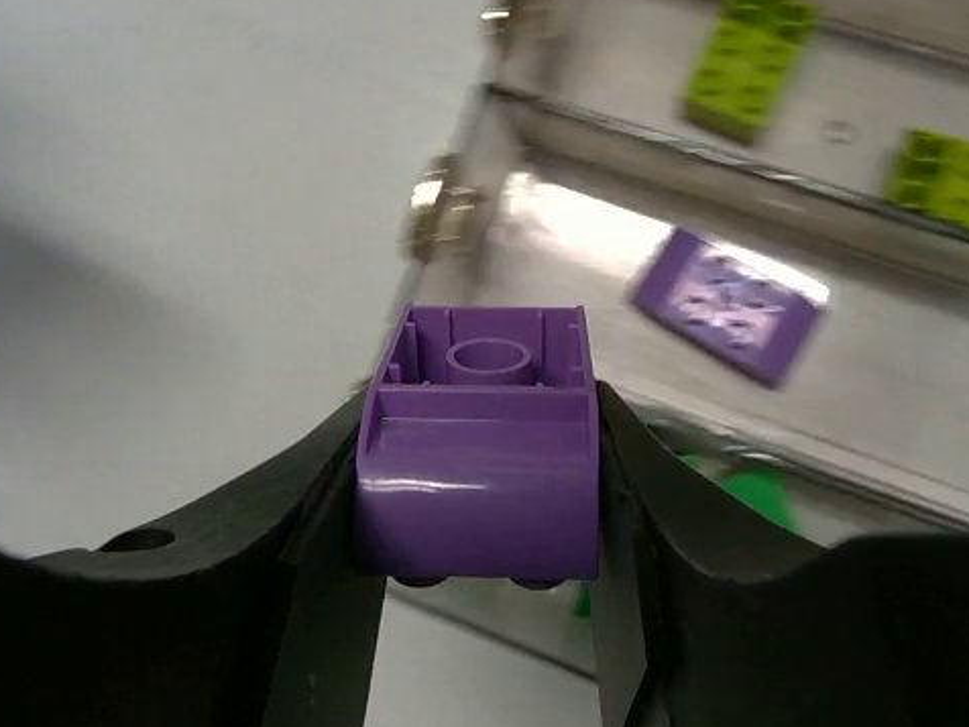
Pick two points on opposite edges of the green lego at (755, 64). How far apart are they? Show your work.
Actual size ≈ 3.0 cm
Edges: (707, 44), (786, 78)
Size in pixels = √((786 - 707)² + (78 - 44)²) = 86 px
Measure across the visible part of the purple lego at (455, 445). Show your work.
Actual size ≈ 3.2 cm
Edges: (359, 445), (597, 445)
Size in pixels = 597 - 359 = 238 px
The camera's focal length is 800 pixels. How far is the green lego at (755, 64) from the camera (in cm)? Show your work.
Distance = focal length · actual size / size in pixels = 800 · 3.0 / 86 = 27.9 cm
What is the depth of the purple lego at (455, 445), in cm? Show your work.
Distance = focal length · actual size / size in pixels = 800 · 3.2 / 238 = 10.8 cm
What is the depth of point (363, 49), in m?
0.325
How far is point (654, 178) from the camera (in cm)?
29.6
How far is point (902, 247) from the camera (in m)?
0.262
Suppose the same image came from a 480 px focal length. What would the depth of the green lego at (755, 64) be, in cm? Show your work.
Distance = focal length · actual size / size in pixels = 480 · 3.0 / 86 = 16.7 cm
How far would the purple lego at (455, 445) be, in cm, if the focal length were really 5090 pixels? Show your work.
Distance = focal length · actual size / size in pixels = 5090 · 3.2 / 238 = 68.4 cm
